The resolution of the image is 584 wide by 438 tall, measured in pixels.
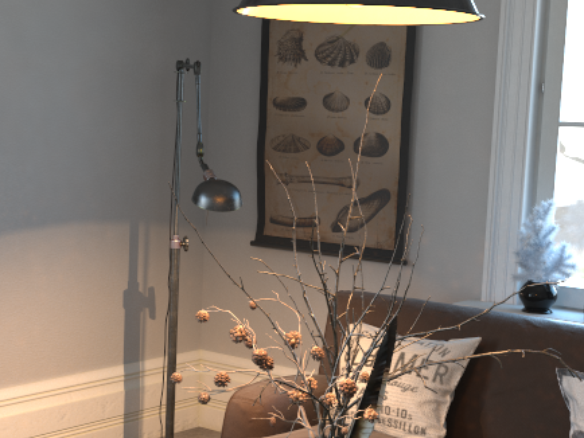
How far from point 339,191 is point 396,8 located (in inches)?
92.8

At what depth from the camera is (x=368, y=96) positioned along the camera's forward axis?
486 centimetres

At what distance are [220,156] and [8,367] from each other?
141cm

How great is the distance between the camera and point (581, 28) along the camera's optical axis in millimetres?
4409

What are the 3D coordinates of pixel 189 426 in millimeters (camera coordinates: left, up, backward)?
(473, -955, -5431)

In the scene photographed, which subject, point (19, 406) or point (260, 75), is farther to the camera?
point (260, 75)

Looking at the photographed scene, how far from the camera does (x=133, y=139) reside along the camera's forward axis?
5.04 m

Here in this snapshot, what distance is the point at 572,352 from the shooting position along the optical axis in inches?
149

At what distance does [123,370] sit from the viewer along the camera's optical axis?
5.09 metres

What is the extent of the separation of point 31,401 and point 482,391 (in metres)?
1.82

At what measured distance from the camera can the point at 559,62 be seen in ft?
14.6

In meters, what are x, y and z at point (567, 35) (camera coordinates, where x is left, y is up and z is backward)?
(-1.00, 0.67, -4.44)

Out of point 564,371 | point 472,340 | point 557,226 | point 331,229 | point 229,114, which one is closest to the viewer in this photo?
point 564,371

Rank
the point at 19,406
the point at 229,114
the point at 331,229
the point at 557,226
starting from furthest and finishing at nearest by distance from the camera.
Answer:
the point at 229,114, the point at 331,229, the point at 19,406, the point at 557,226

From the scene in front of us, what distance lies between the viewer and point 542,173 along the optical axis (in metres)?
4.51

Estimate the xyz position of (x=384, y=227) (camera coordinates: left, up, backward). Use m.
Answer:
(-0.37, -0.04, -4.84)

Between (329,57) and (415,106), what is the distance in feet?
1.45

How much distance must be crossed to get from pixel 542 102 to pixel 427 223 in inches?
25.6

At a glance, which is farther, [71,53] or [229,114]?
[229,114]

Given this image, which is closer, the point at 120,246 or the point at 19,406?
the point at 19,406

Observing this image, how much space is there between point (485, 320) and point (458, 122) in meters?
0.98

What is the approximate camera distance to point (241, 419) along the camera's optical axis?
3873 mm

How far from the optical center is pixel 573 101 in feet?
14.6
